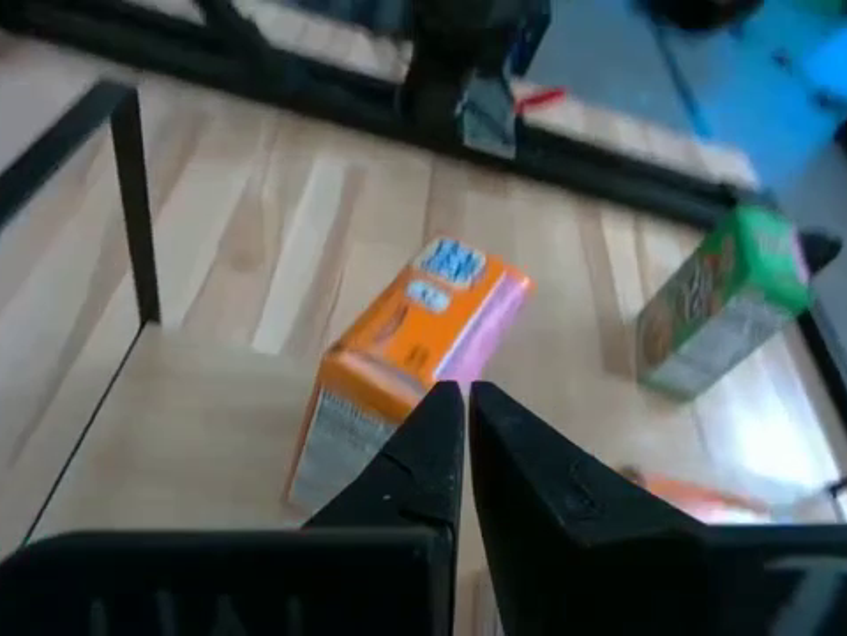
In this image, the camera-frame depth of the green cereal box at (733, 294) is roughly 340 mm.
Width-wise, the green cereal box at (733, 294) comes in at 77 mm.
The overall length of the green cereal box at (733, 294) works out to 136 mm.
